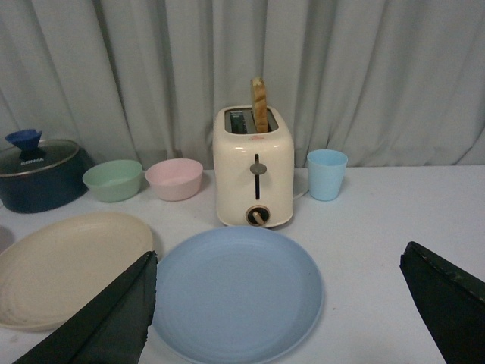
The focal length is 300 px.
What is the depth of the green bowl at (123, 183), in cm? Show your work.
True span: about 11.4 cm
Opposite edges: (82, 181), (141, 181)
Apparent span = 141 - 82 = 59 px
Depth = focal length * true span / apparent span = 300 * 11.4 / 59 = 58.0 cm
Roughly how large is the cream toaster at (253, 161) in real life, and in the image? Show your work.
True span: about 19.1 cm
Opposite edges: (253, 117), (253, 225)
Apparent span = 225 - 117 = 108 px
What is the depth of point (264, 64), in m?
0.567
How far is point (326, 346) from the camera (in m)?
0.341
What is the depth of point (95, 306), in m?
0.076
